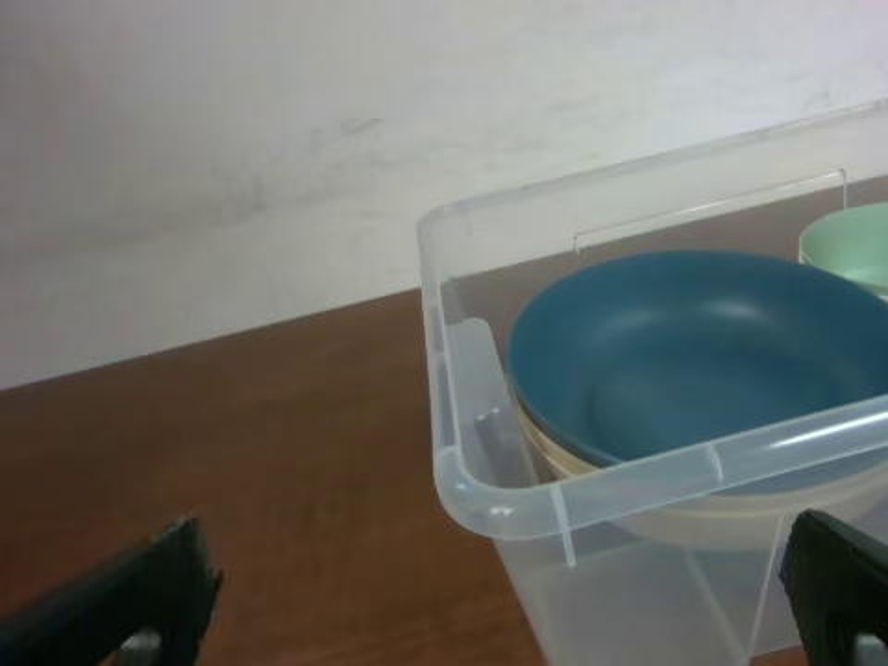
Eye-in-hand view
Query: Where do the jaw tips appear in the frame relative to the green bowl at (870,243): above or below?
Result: below
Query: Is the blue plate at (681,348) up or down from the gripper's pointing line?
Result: down
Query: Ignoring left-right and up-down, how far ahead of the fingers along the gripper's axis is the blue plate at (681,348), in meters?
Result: 0.262 m
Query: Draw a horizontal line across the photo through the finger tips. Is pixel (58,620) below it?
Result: yes
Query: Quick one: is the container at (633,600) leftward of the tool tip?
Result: no
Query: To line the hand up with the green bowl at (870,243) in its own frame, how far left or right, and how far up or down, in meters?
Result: 0.253 m to the right, then 0.053 m down
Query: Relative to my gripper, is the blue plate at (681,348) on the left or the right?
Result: right
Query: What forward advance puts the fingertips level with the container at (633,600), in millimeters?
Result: 79 mm
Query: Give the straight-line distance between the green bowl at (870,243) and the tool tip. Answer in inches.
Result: 16.5 in
